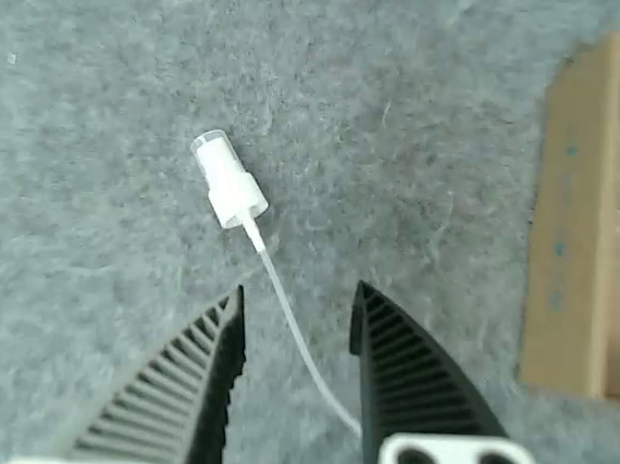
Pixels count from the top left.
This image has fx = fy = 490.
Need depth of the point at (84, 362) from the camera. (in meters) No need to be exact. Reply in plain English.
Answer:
The camera sees the point at (84, 362) at a depth of 0.24m.
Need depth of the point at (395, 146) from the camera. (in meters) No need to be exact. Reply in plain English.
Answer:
The camera sees the point at (395, 146) at a depth of 0.29m.
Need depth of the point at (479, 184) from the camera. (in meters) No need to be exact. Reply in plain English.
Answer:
The camera sees the point at (479, 184) at a depth of 0.28m.
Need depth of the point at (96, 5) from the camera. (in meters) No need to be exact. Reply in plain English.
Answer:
The camera sees the point at (96, 5) at a depth of 0.31m.
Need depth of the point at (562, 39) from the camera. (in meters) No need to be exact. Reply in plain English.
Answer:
The camera sees the point at (562, 39) at a depth of 0.31m.
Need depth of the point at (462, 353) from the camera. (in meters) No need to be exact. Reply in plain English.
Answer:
The camera sees the point at (462, 353) at a depth of 0.26m.
